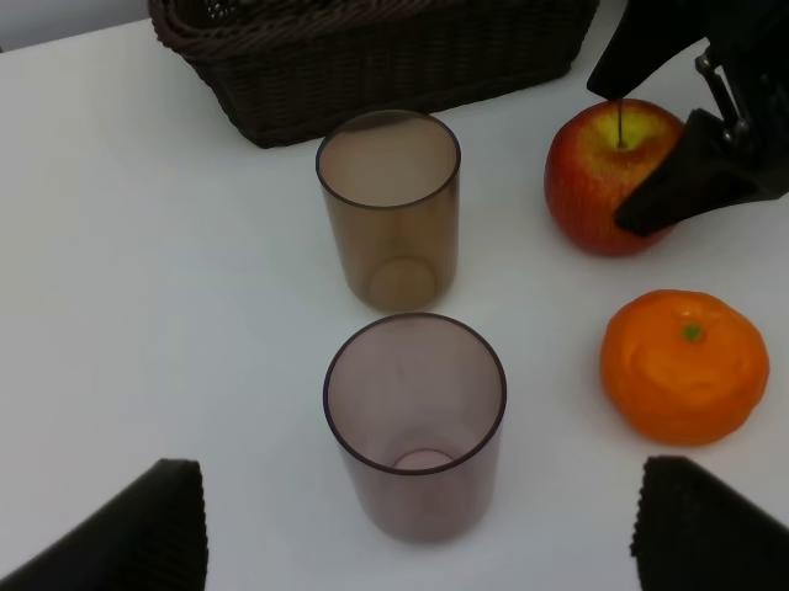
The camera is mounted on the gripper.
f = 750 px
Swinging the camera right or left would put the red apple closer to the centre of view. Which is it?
right

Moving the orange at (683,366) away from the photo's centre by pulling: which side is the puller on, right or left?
right

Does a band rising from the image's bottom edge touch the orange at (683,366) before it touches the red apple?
yes

